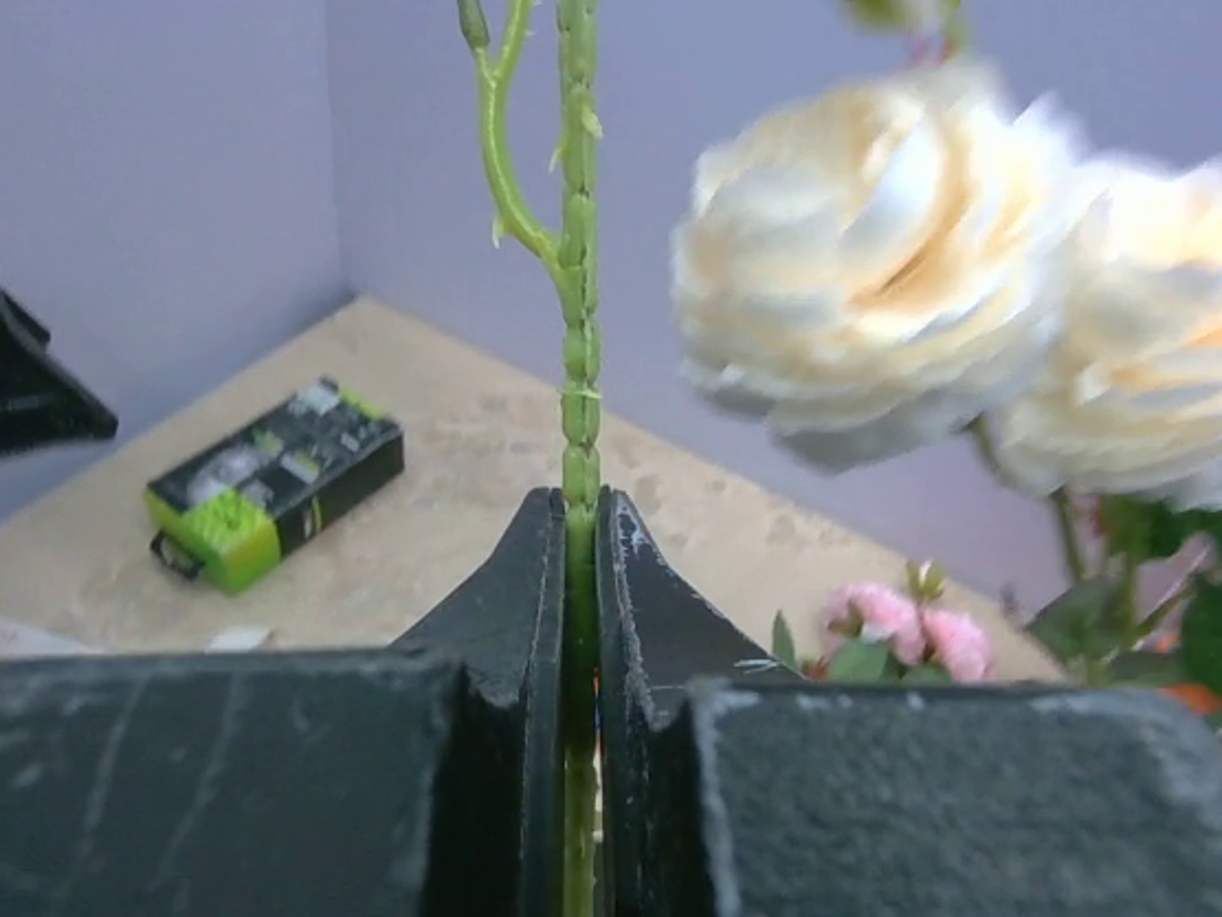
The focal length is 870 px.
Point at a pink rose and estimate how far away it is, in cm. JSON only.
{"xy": [864, 610], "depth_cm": 63.3}
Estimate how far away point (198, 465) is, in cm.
67.2
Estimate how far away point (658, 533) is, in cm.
74.2
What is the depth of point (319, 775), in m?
0.03
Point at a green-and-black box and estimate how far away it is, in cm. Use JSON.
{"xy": [253, 498], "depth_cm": 65.3}
